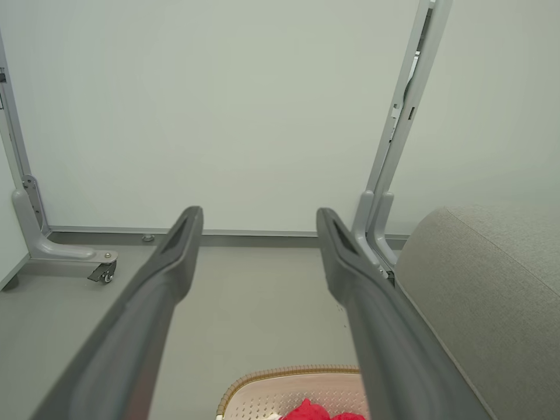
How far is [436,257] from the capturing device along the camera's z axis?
24.67 inches

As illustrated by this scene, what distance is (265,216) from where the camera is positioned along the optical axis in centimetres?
88.3

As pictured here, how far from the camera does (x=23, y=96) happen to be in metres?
0.584

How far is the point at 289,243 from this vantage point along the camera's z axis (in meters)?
1.006

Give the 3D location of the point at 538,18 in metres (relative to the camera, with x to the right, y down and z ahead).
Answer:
(0.674, -0.500, 0.750)

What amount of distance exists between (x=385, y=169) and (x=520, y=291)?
49.0 centimetres

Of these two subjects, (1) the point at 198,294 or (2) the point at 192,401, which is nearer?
(2) the point at 192,401

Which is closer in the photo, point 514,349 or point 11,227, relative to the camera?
point 514,349

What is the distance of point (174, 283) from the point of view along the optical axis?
0.255 feet

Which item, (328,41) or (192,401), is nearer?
(192,401)

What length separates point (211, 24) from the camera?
60.9cm

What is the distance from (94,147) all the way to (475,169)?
3.674ft

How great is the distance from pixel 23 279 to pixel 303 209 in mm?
799

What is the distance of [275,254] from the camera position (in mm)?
942

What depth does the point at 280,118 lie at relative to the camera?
748 millimetres

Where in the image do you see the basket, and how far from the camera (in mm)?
(286,385), 459 mm

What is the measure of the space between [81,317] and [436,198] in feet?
3.507

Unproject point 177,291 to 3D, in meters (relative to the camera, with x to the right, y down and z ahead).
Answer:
(-0.029, 0.024, 0.080)
